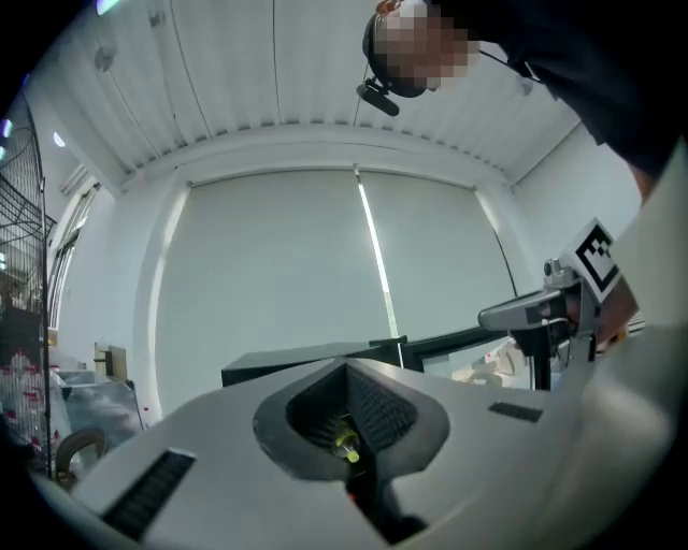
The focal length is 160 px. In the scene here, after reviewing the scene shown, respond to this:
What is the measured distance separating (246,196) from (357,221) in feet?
3.543

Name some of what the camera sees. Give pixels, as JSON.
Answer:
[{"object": "yellow cap", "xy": [353, 457]}]

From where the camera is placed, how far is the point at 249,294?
1051 mm

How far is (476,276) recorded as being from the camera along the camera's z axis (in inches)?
53.94

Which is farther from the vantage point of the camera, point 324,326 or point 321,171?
point 321,171

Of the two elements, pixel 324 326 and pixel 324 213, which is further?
pixel 324 213

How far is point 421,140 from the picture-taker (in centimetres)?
154.9

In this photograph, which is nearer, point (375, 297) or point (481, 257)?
point (375, 297)

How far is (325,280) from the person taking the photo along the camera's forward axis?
1.152 metres

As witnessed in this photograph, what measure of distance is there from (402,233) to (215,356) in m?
1.763

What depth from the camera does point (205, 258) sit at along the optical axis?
42.72 inches

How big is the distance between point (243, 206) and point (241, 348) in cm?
119.1

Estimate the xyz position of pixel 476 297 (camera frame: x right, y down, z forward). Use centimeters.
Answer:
(128.5, 20.5, 129.6)

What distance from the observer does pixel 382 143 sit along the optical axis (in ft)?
4.695

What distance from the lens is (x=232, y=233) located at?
1.182 metres

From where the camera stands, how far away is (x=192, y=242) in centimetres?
111.1

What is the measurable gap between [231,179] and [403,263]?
1914mm

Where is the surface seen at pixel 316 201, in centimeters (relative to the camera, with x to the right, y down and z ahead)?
(-23.8, -67.2, 137.6)
